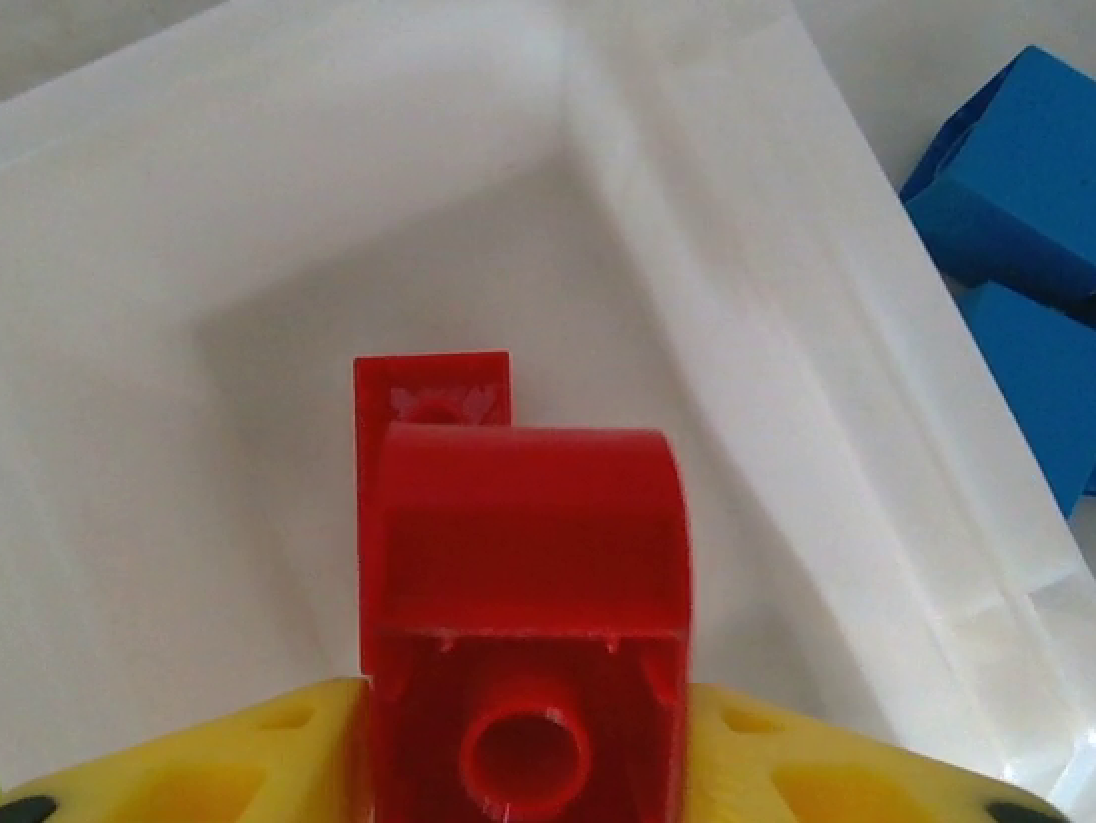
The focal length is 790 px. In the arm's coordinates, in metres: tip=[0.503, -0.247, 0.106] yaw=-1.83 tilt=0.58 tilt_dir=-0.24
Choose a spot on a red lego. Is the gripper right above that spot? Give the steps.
Red lego: at (528, 552)
Where the gripper would land: (518, 720)
Offset right in the picture ≈ 0.001 m
Offset up in the picture ≈ 0.020 m
Picture right, in the arm's axes = (cos(yaw), sin(yaw)) = (cos(-1.83), sin(-1.83)) = (-0.256, -0.967)
Picture up, in the arm's axes = (-sin(yaw), cos(yaw)) = (0.967, -0.256)
Move = offset right × picture right + offset up × picture up = 0.001 × (-0.256, -0.967) + 0.020 × (0.967, -0.256) = (0.019, -0.006) m
Goal = tip + move = (0.503, -0.247) + (0.019, -0.006) = (0.522, -0.253) m
Length of the move = √(0.019² + (-0.006)²) = 0.01992 m
Lined up (within 0.02 m)? 0.01992 < 0.02, so yes
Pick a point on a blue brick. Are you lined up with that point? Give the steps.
Blue brick: at (1033, 196)
Where the gripper would land: (518, 720)
Offset right in the picture ≈ 0.096 m
Offset up in the picture ≈ 0.086 m
Picture right, in the arm's axes = (cos(yaw), sin(yaw)) = (cos(-1.83), sin(-1.83)) = (-0.256, -0.967)
Picture up, in the arm's axes = (-sin(yaw), cos(yaw)) = (0.967, -0.256)
Move = offset right × picture right + offset up × picture up = 0.096 × (-0.256, -0.967) + 0.086 × (0.967, -0.256) = (0.059, -0.115) m
Goal = tip + move = (0.503, -0.247) + (0.059, -0.115) = (0.562, -0.362) m
Length of the move = √(0.059² + (-0.115)²) = 0.129 m
Lined up (within 0.02 m)? 0.129 ≥ 0.02, so no
